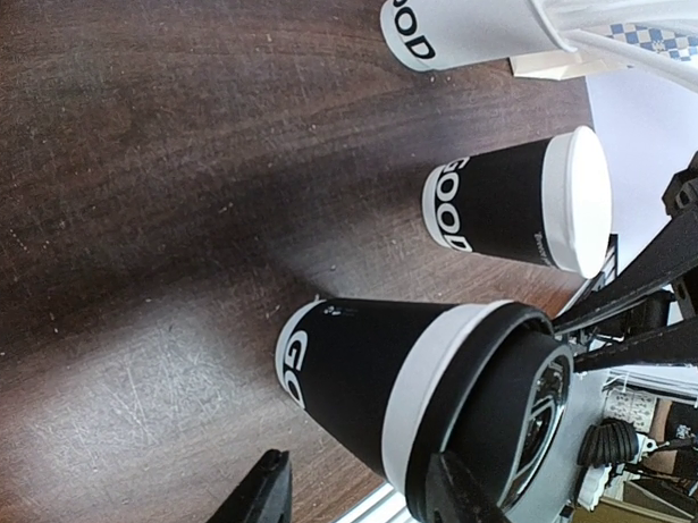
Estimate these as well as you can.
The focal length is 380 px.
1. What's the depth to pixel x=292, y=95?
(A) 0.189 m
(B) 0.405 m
A
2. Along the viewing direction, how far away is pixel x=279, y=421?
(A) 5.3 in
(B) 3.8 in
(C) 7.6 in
C
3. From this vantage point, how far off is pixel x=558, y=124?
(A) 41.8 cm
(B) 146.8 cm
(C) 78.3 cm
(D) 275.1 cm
A
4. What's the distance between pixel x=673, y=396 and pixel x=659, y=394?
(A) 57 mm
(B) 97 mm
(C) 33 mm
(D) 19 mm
C
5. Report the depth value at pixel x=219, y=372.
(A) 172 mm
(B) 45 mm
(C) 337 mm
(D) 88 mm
A
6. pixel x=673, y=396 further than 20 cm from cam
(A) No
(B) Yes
B
